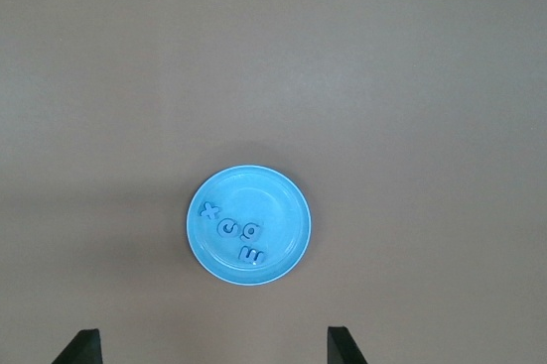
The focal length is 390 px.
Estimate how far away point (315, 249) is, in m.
0.641
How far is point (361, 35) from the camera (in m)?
0.581
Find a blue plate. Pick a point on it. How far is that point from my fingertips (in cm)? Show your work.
Where the fingertips would meet: at (214, 334), depth ≈ 16.4 cm
Blue plate: at (249, 223), depth ≈ 63.0 cm
Forward = object depth - fingertip depth = 63.0 - 16.4 = 46.6 cm
Right of the fingertips ≈ 2.8 cm
Down from the fingertips ≈ -1.3 cm
Total distance = sqrt(forward^2 + right^2 + down^2) = sqrt(46.6^2 + 2.8^2 + (-1.3)^2) = 46.7 cm
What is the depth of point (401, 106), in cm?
59.8
